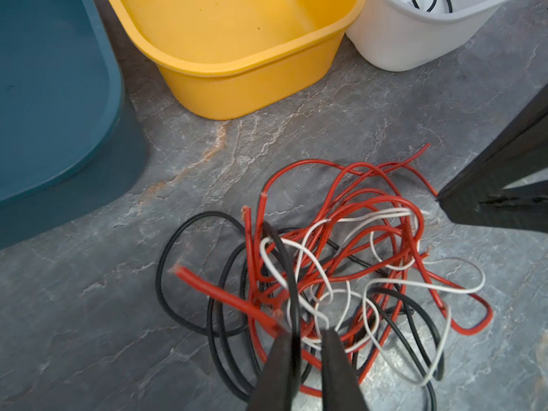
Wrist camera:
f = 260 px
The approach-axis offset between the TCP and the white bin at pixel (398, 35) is 7.0 in.
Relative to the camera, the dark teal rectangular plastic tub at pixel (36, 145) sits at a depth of 7.1 in.
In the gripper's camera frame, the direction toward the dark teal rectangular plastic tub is up.
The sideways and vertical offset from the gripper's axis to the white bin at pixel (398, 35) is 3.1 in right and 4.1 in up.
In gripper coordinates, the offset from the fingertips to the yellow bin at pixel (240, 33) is 2.0 in left, 4.2 in up and 8.4 in forward.
